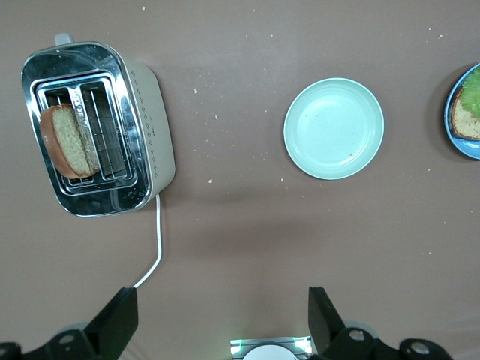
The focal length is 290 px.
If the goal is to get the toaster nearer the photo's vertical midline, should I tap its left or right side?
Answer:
Left
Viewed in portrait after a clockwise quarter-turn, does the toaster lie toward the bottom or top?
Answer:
Top
